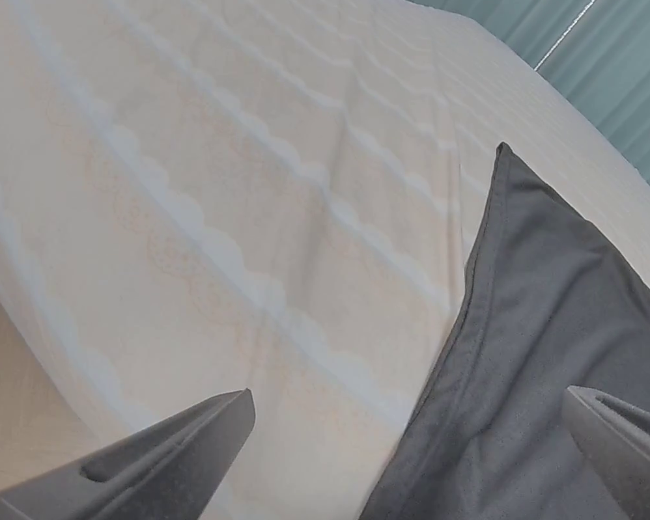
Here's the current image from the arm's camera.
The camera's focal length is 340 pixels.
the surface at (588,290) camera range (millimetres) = 251
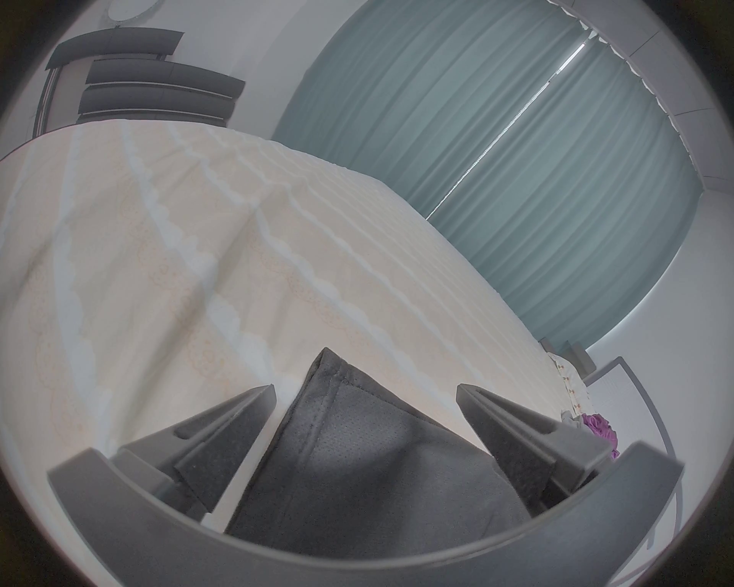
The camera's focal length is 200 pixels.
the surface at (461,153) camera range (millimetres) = 1022
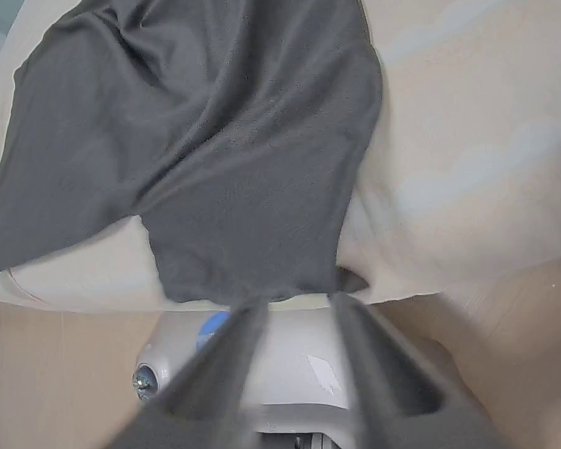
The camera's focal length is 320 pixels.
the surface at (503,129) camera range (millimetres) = 121
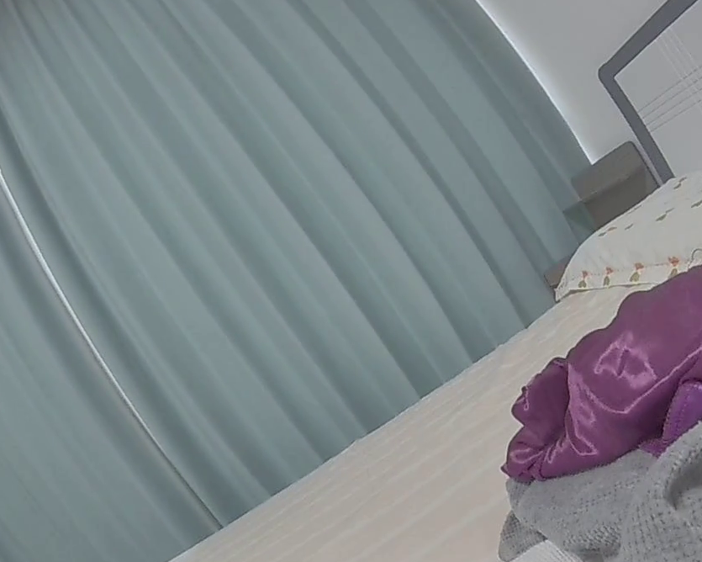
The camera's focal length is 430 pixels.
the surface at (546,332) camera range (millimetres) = 856
